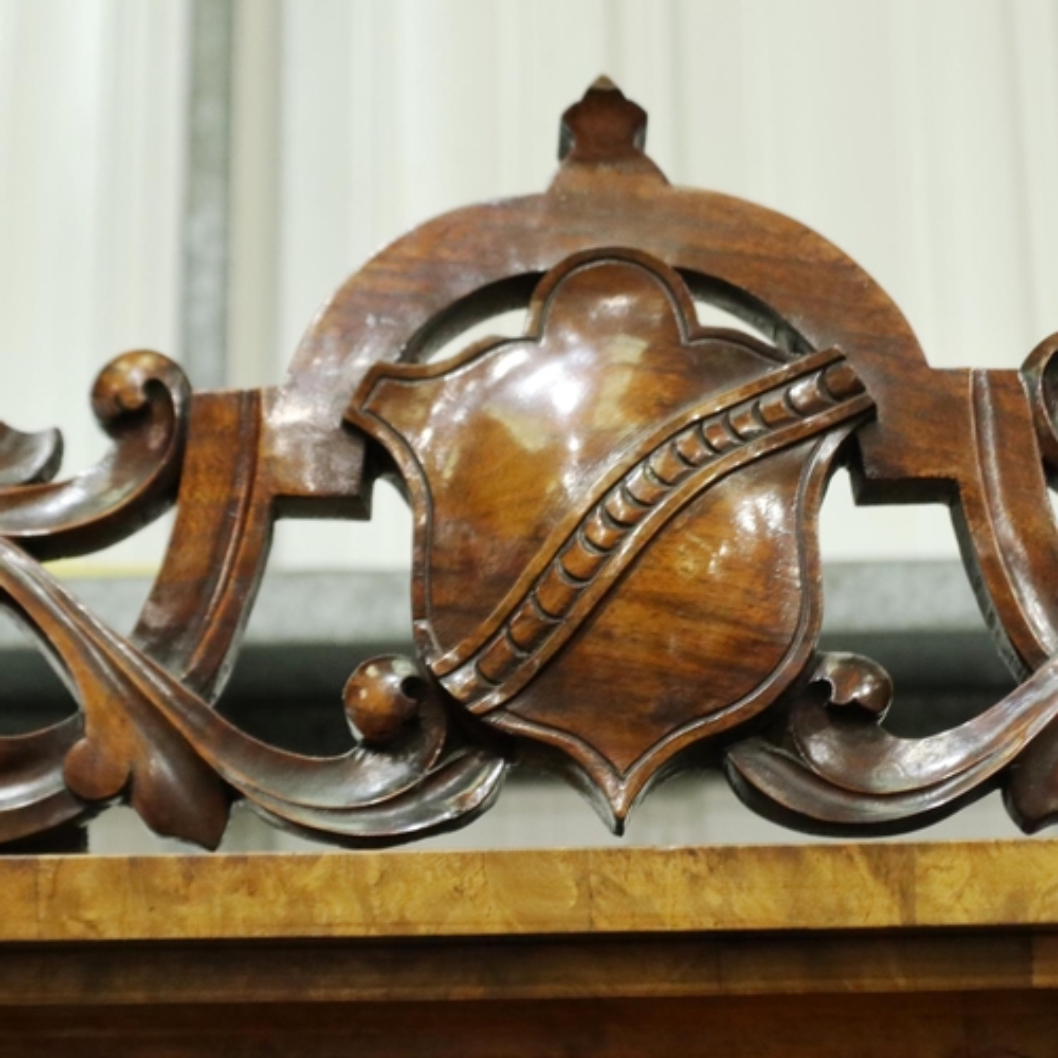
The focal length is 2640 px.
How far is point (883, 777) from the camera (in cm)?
81.8
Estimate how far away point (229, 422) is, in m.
0.86
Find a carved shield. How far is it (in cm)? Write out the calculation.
Pixel: (614, 517)
Edges: (614, 250), (618, 822)
Size in the image = √((618 − 614)² + (822 − 250)²) = 572 px
Real size ≈ 18.0 cm
Distance from the camera = focal length × real size / size in the image = 2640 × 18.0 / 572 = 83.1 cm
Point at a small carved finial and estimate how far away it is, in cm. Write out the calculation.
Pixel: (604, 125)
Edges: (559, 144), (644, 111)
Size in the image = √((644 − 559)² + (144 − 111)²) = 91 px
Real size ≈ 3.1 cm
Distance from the camera = focal length × real size / size in the image = 2640 × 3.1 / 91 = 89.9 cm
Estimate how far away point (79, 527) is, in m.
0.85
